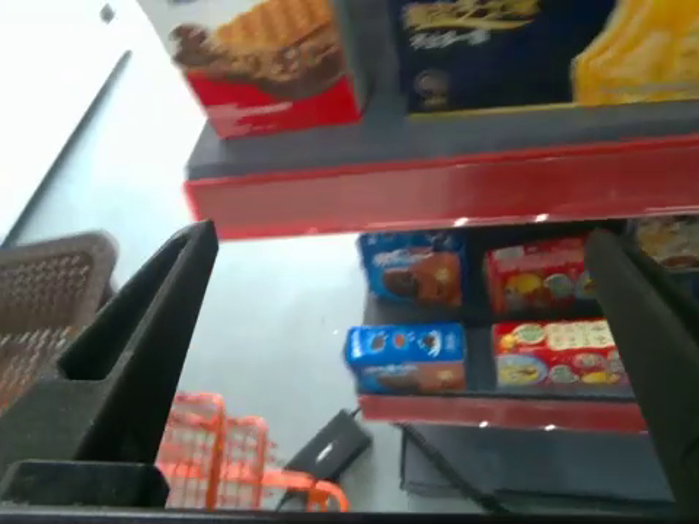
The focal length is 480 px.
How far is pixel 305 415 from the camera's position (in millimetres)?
1131

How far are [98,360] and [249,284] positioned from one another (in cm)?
133.9

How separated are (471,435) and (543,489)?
0.15m

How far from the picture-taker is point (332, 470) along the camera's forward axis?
97.8 centimetres

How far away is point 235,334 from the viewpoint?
4.329ft

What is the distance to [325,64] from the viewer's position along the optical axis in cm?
25.1

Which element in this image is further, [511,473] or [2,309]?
[511,473]

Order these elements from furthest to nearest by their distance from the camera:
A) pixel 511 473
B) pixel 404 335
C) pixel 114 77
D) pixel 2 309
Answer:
pixel 114 77 > pixel 511 473 > pixel 404 335 > pixel 2 309

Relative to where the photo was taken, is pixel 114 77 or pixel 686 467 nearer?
pixel 686 467

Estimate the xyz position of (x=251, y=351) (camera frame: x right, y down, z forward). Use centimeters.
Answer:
(-26.0, 23.8, 127.3)

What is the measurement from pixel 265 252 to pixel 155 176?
2.143 ft

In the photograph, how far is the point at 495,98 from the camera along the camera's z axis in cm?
24.4

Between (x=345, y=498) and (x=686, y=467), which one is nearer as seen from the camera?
(x=686, y=467)

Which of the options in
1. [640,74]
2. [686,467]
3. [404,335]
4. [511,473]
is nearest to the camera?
[686,467]

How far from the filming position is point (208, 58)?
0.26 meters

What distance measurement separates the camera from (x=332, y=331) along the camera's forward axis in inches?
49.13

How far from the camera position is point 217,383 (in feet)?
4.08

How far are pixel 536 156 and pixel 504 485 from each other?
787 millimetres

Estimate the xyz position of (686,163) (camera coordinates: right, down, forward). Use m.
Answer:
(0.159, -0.046, 0.220)

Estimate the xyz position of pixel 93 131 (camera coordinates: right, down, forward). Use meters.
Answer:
(-1.096, -0.559, 2.074)

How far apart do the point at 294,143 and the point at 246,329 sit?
109.6 cm

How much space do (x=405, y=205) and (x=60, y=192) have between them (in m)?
2.02

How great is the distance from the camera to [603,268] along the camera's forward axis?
11.7 cm
